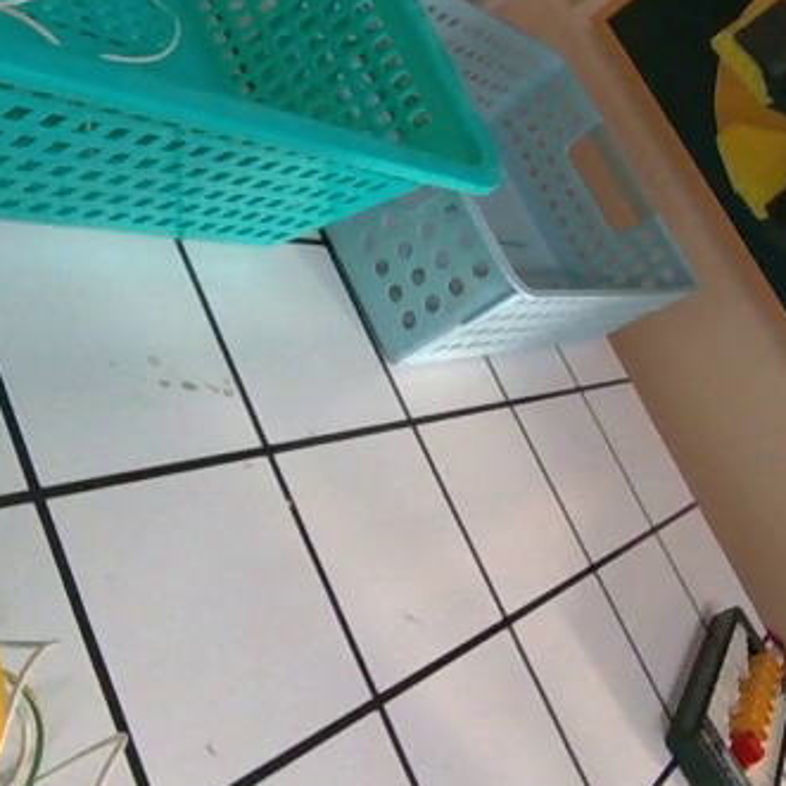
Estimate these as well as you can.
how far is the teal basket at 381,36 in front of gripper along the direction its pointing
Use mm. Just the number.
370

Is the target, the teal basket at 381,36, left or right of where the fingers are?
left

